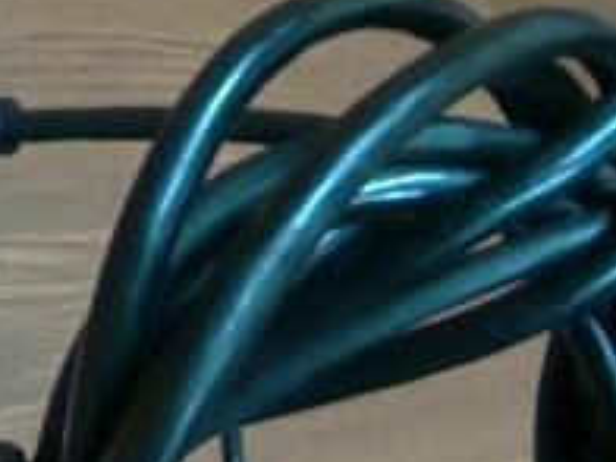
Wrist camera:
Query: The point at [356, 48] or the point at [152, 271]: which one is farther away from the camera?
Result: point at [356, 48]
Query: What distance separates the point at [152, 39] from the camera (centimetres)? Leave out the unit.
Result: 59.6
Query: How far into the scene is the point at [435, 224], counting from the camera (centimetres)? Leave out the unit.
Result: 9.6
